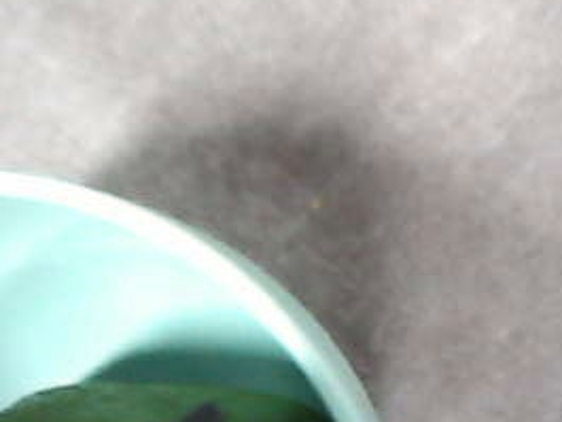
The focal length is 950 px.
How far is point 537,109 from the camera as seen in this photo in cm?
16.2

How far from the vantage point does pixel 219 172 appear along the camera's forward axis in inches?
7.03

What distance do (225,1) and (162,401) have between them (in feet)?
0.24

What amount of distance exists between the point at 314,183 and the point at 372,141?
13 mm

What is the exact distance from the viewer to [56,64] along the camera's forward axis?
7.34 inches

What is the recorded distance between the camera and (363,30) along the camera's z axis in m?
0.17

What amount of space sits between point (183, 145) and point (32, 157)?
30 millimetres

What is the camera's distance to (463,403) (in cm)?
16.8

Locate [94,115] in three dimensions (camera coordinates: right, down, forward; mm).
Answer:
(-35, -18, 185)

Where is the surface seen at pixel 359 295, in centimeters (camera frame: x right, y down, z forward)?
(1.4, 1.5, 17.2)

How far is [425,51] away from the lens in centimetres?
16.7

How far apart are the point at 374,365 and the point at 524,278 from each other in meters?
0.03

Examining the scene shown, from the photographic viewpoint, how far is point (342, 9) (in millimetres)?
171

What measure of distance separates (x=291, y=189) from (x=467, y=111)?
0.115 ft

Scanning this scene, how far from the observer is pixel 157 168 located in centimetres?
18.2

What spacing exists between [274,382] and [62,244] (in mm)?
44

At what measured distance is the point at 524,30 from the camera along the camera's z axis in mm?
162

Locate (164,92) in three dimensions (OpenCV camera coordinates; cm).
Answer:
(-2.1, -2.2, 18.1)
